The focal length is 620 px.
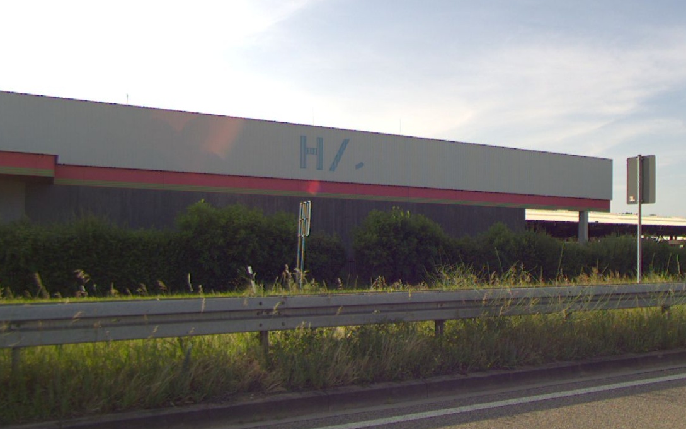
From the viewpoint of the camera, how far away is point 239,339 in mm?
5997

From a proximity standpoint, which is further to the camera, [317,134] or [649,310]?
[317,134]

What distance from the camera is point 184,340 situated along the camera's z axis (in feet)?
18.7

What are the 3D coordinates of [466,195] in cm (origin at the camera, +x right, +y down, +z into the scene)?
(931, -138, 4594)

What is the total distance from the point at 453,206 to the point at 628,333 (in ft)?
126

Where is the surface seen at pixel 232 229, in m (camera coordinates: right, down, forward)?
(-4.91, 0.65, 28.69)

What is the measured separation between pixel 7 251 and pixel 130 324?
73.5ft

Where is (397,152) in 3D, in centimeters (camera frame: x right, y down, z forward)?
(385, -412, 4337)

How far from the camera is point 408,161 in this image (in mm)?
43754

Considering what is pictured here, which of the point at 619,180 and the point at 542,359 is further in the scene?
the point at 619,180

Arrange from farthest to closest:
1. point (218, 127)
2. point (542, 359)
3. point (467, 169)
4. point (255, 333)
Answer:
point (467, 169), point (218, 127), point (542, 359), point (255, 333)

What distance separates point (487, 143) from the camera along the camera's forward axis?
46.7 metres

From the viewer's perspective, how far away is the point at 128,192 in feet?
119

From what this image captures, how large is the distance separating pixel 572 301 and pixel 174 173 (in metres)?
32.6

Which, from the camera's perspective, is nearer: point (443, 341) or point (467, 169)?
point (443, 341)

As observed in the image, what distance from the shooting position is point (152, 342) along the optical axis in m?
5.52

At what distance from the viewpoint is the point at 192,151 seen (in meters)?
37.7

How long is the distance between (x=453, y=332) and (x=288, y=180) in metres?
34.0

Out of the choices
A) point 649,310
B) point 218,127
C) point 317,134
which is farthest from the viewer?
point 317,134

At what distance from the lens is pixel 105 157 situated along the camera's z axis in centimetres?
3576

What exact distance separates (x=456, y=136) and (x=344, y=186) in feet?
32.3

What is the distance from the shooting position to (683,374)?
6374 mm

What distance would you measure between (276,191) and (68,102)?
12.2 meters
